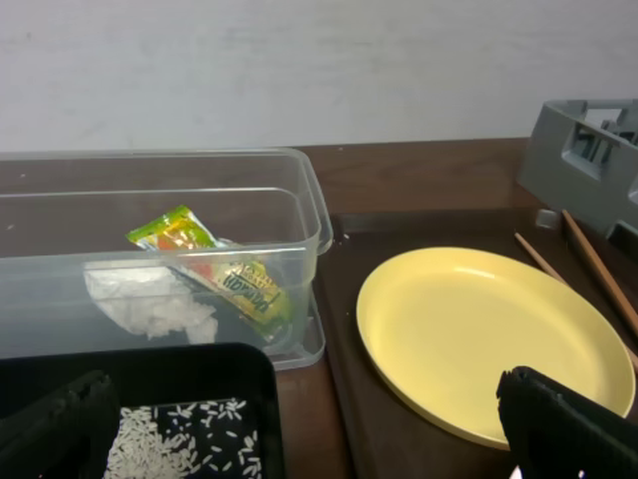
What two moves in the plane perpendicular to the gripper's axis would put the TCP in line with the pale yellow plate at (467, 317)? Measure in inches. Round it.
5 inches right and 5 inches down
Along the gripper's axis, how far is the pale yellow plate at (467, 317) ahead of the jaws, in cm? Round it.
20 centimetres
